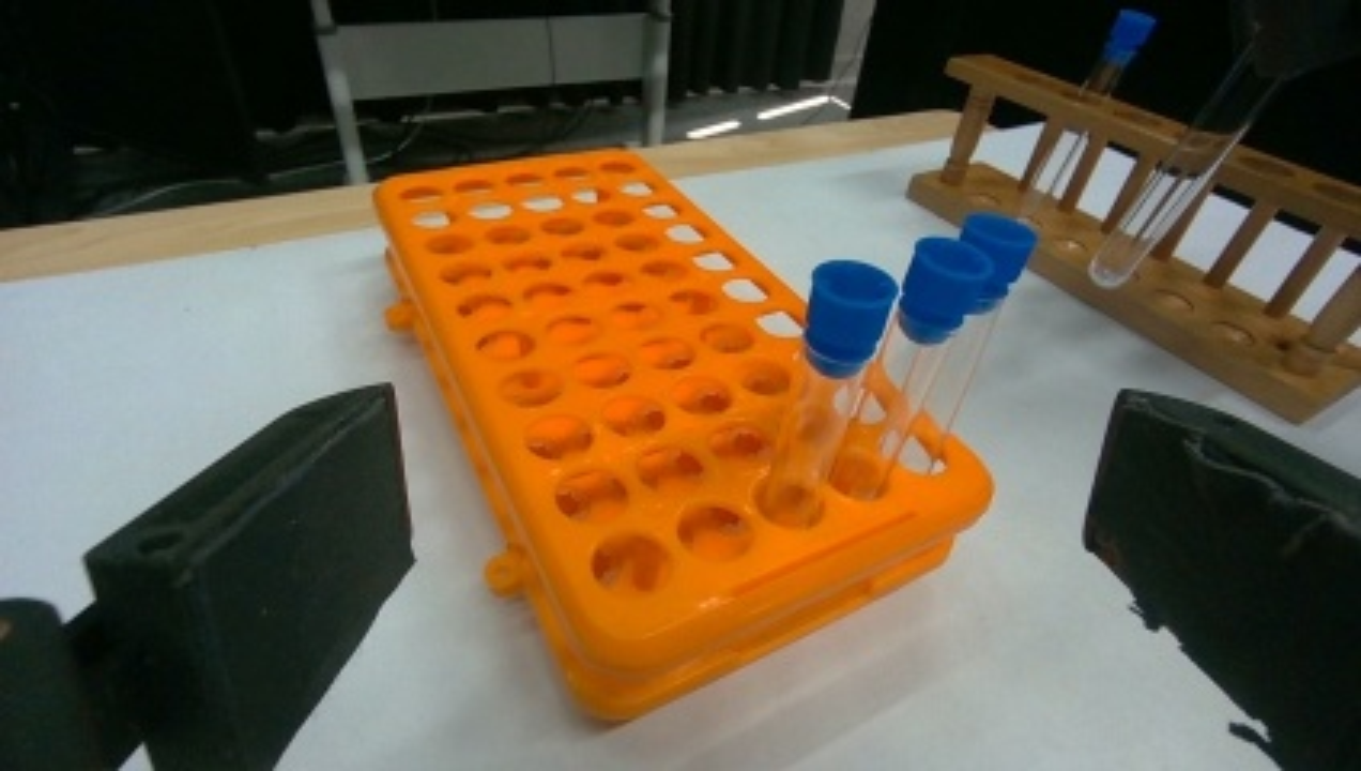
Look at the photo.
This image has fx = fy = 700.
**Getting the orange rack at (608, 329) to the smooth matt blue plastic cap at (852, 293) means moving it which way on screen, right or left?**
Right

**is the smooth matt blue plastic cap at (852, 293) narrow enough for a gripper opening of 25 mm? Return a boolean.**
True

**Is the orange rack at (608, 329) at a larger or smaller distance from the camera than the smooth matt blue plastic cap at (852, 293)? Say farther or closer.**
Farther

